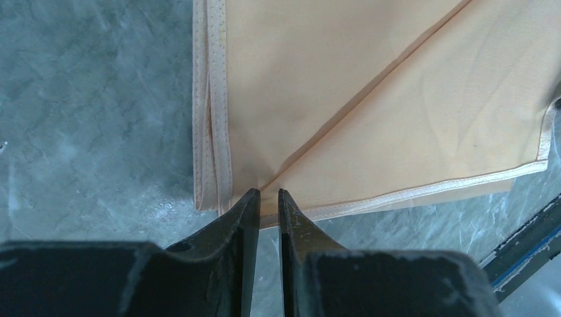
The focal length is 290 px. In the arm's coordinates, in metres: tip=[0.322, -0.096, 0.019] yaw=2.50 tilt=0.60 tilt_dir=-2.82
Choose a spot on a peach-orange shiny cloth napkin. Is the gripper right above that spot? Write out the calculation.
Peach-orange shiny cloth napkin: at (372, 102)
Where the gripper would land: (262, 185)
Error right in the picture ≈ 0.067 m
Error up in the picture ≈ 0.041 m
Picture right, in the arm's axes = (cos(yaw), sin(yaw)) = (cos(2.50), sin(2.50)) = (-0.801, 0.598)
Picture up, in the arm's axes = (-sin(yaw), cos(yaw)) = (-0.598, -0.801)
Move = error right · picture right + error up · picture up = 0.067 · (-0.801, 0.598) + 0.041 · (-0.598, -0.801) = (-0.078, 0.007) m
Goal = tip + move = (0.322, -0.096) + (-0.078, 0.007) = (0.244, -0.089) m
Length of the move = √((-0.078)² + 0.007²) = 0.078 m
Lined up (within 0.02 m)? 0.078 ≥ 0.02, so no
